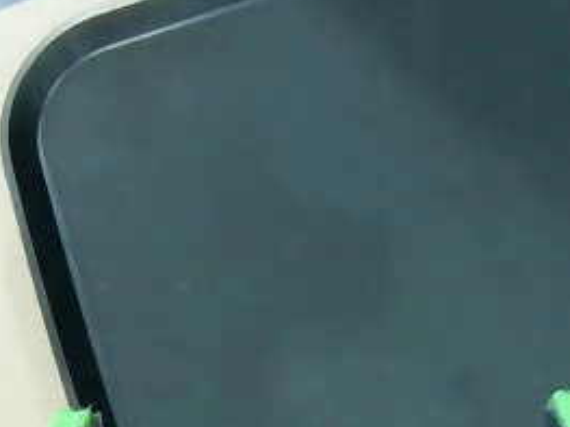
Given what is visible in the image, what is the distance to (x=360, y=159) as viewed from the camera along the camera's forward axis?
13.38 inches

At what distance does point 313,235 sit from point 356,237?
0.060ft

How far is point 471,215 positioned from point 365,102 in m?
0.069

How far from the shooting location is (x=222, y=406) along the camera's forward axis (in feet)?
1.020

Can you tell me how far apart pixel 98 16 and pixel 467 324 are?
8.37 inches

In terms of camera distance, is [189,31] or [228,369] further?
[189,31]

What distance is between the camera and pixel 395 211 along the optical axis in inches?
13.13

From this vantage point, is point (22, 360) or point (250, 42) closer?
point (22, 360)

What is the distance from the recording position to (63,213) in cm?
33.1

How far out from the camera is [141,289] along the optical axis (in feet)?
1.060

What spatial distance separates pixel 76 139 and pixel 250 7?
101 mm

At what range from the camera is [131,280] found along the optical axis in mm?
324

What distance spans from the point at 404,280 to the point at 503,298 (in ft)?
0.144

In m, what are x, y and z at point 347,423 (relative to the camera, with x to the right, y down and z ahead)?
(0.025, 0.085, 0.310)

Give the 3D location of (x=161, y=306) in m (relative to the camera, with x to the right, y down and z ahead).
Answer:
(-0.051, 0.039, 0.322)

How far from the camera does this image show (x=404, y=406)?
312mm

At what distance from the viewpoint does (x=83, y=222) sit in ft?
1.085

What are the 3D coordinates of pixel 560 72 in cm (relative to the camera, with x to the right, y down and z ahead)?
(13.0, -6.7, 35.3)

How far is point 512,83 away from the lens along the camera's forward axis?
351 millimetres

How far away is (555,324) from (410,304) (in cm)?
6.4

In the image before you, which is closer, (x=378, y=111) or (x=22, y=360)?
(x=22, y=360)
